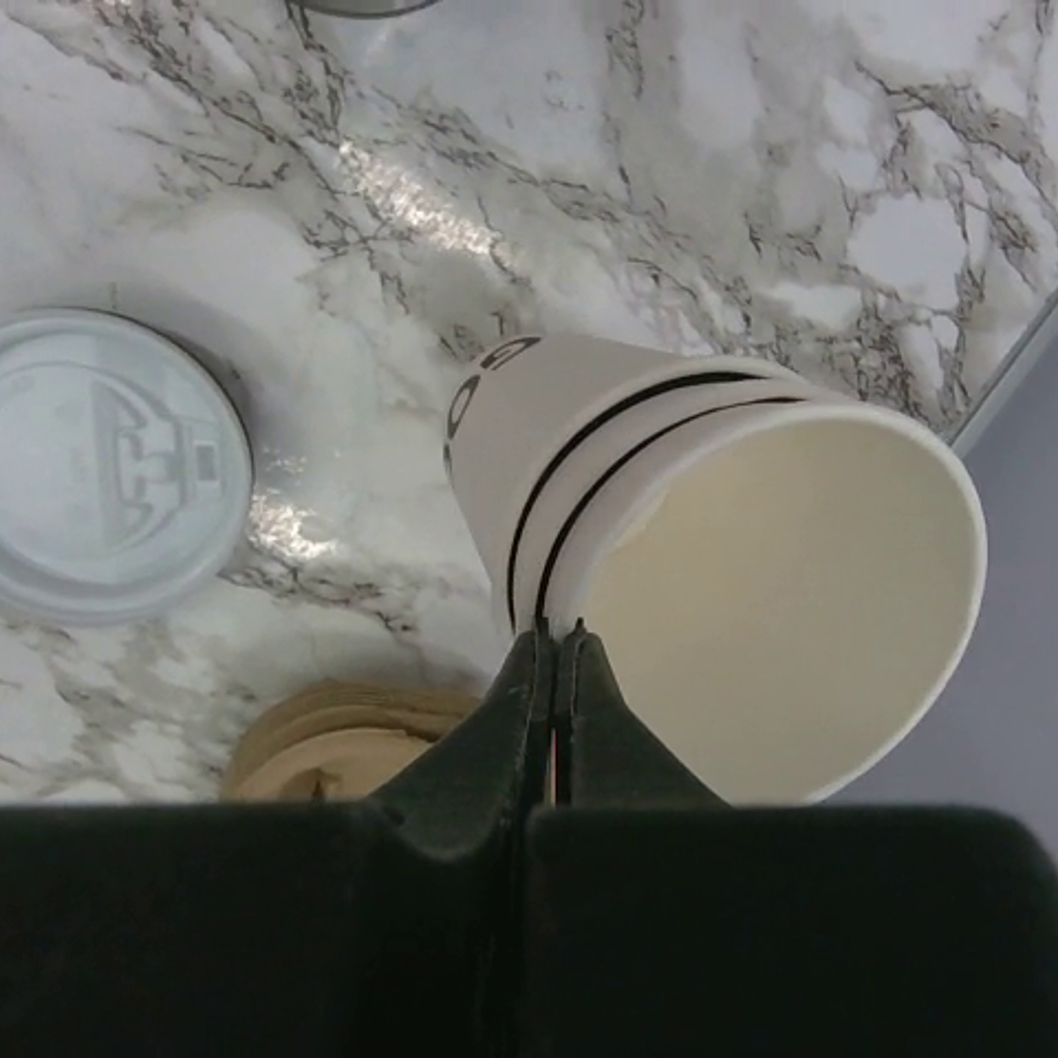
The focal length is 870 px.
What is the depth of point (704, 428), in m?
0.14
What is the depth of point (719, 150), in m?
0.30
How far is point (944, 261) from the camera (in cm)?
34.2
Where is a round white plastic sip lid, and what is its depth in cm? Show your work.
Pixel: (71, 457)
Edges: (69, 311), (69, 622)
Span in the image = 622 - 311 = 311 px
Actual span: about 9.2 cm
Distance from the camera = focal length * actual span / span in the image = 870 * 9.2 / 311 = 25.7 cm
